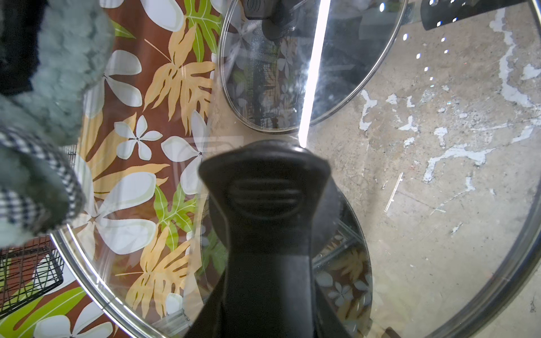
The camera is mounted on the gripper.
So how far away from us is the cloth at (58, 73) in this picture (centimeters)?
Depth: 7.7 centimeters.
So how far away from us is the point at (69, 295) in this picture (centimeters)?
Depth: 37.6 centimeters.
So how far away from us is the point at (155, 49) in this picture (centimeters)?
Depth: 43.7 centimeters.
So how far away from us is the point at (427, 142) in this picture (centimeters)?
Depth: 25.6 centimeters.
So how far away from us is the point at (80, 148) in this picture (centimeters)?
Depth: 36.0 centimeters.
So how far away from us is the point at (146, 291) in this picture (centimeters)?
Depth: 49.9 centimeters.
